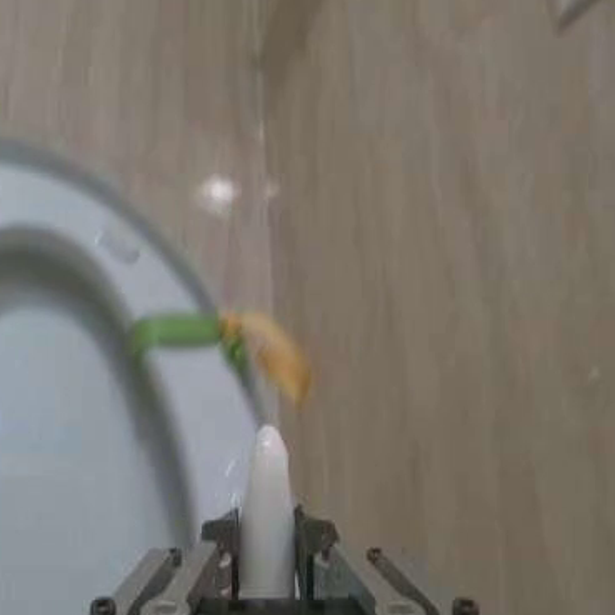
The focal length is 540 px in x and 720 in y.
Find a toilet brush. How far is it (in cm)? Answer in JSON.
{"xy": [267, 509], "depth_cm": 19.2}
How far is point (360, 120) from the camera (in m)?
0.894
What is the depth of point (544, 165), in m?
0.621
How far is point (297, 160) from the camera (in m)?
1.033
